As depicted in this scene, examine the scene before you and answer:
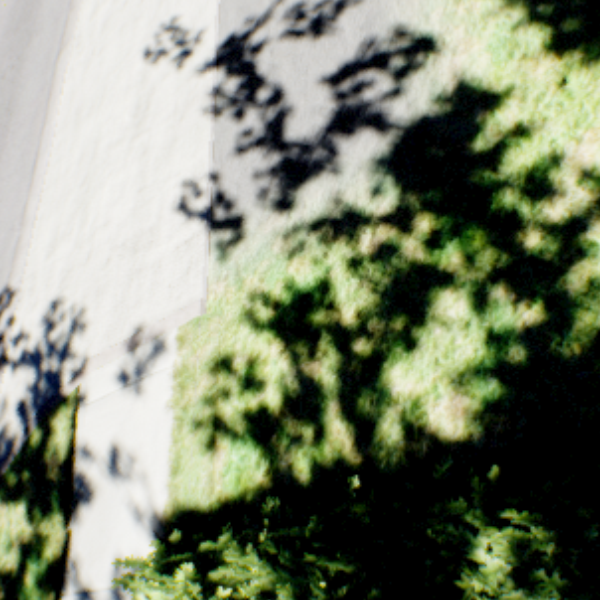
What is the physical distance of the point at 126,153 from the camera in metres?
7.73

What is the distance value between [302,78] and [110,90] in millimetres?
3612

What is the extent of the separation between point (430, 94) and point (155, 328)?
10.6 feet

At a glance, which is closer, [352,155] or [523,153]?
[523,153]

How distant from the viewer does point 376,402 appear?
14.2 ft

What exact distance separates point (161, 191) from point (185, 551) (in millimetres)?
3888

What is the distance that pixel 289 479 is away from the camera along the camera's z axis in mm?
4588

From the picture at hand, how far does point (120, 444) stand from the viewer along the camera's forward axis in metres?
5.82

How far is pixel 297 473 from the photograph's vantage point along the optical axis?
4558 mm

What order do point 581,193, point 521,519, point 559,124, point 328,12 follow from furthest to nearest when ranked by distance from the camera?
point 328,12, point 559,124, point 581,193, point 521,519

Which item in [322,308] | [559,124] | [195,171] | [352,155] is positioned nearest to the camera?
[559,124]

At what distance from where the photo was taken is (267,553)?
3.80 metres

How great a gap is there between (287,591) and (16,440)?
481 centimetres

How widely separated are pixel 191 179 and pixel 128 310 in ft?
4.90

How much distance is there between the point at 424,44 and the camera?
17.0 feet

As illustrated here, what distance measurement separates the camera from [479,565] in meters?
2.84

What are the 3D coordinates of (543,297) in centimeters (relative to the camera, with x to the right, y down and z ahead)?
(150, -2, 378)

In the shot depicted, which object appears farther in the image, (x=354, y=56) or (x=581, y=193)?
(x=354, y=56)

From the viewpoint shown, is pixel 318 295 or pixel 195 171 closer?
pixel 318 295

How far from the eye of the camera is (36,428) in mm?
6784

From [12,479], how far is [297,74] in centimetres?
494

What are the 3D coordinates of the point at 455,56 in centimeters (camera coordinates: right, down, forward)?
(125, -195, 490)

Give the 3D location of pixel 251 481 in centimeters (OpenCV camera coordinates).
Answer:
(-34, 133, 481)
